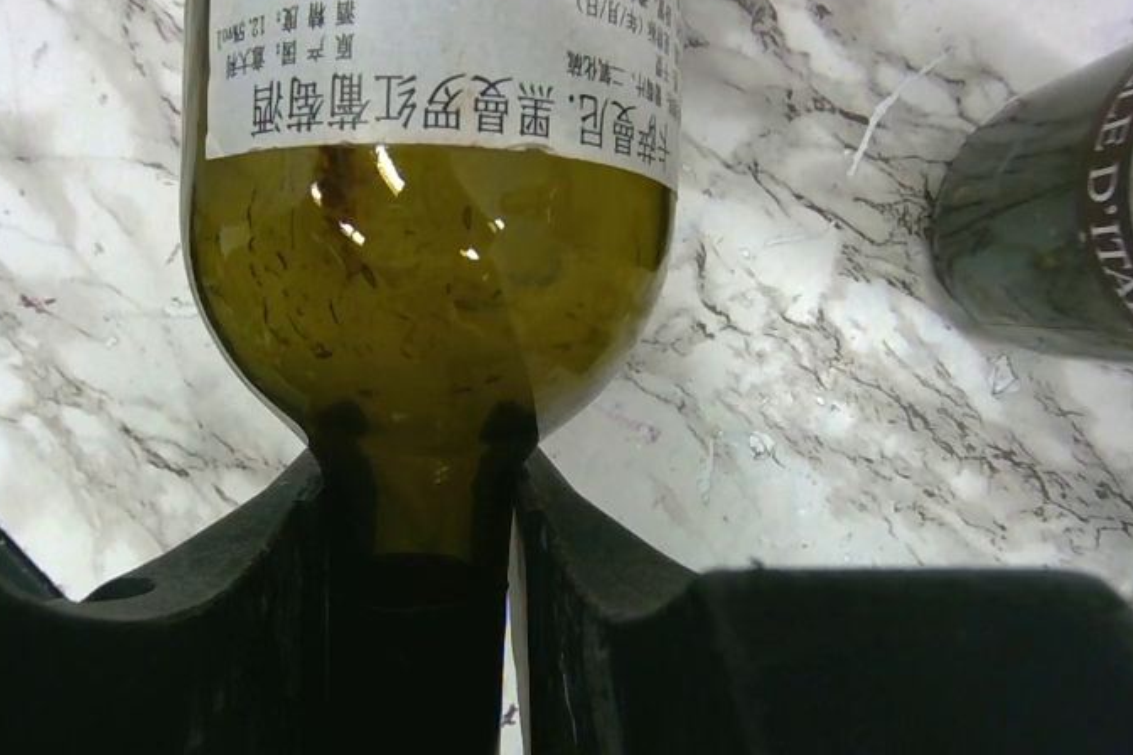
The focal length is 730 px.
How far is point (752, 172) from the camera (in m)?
0.22
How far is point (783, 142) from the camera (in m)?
0.21
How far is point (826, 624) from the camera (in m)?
0.03
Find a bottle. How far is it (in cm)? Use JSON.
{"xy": [430, 165], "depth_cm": 8.0}
